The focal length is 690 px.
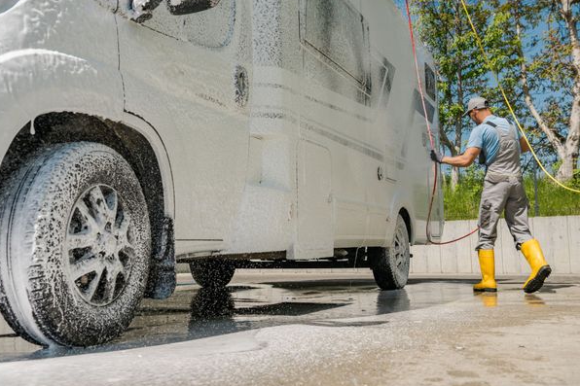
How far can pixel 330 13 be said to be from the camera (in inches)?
197

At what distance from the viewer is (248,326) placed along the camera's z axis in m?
3.82

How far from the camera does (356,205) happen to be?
5442 millimetres

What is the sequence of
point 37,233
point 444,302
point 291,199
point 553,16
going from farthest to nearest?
point 553,16 → point 444,302 → point 291,199 → point 37,233

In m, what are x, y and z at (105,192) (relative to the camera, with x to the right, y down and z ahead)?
(-0.78, 0.00, 2.91)

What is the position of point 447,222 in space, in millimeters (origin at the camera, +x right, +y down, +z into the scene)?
(2878, 535, 12674)

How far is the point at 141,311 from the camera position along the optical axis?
5.02 metres

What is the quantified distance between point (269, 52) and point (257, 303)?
2.42 metres

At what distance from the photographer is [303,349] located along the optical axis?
2843 mm

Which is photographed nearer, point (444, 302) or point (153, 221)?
point (153, 221)

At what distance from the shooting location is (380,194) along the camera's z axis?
20.3 ft

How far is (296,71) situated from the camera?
4.28 meters

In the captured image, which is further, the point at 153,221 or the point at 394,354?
the point at 153,221

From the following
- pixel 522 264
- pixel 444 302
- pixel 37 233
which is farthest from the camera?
pixel 522 264

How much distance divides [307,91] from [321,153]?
45 centimetres

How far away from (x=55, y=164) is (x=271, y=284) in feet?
21.5

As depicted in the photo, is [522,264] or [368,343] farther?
[522,264]

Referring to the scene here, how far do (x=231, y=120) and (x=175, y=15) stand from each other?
2.55ft

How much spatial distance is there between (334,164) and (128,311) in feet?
7.54

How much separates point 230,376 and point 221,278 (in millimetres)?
5238

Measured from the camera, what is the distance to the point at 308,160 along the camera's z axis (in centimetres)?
441

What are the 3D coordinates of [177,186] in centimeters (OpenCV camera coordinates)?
(-53, -3, 323)

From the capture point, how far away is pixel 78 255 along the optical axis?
2.80m
